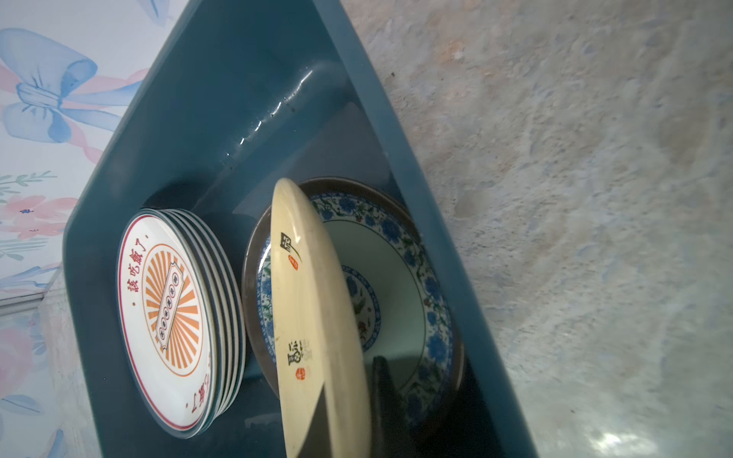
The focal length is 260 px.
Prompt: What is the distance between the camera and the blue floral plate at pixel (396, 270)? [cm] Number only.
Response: 14.0

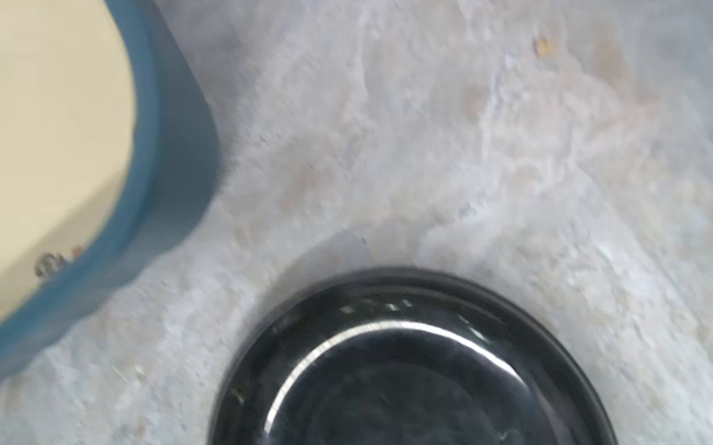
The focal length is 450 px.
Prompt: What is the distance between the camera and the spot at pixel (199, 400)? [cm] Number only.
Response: 20.0

